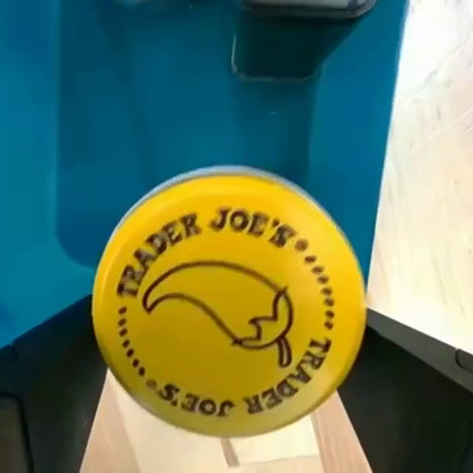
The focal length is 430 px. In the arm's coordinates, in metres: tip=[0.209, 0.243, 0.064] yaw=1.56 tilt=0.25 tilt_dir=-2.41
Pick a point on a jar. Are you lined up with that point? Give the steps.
Jar: pixel (227, 312)
Going straight down, the gripper lands at: (219, 311)
Error right in the picture: about 0.004 m
Error up in the picture: about 0.012 m
Picture right, in the arm's axes = (cos(yaw), sin(yaw)) = (cos(1.56), sin(1.56)) = (0.011, 1.000)
Picture up, in the arm's axes = (-sin(yaw), cos(yaw)) = (-1.000, 0.011)
Move = error right * picture right + error up * picture up = 0.004 * (0.011, 1.000) + 0.012 * (-1.000, 0.011) = (-0.012, 0.004) m
Target = tip + move = (0.209, 0.243) + (-0.012, 0.004) = (0.197, 0.247) m
Length of the move = sqrt((-0.012)^2 + 0.004^2) = 0.013 m
Lined up (within 0.02 m)? 0.013 < 0.02, so yes
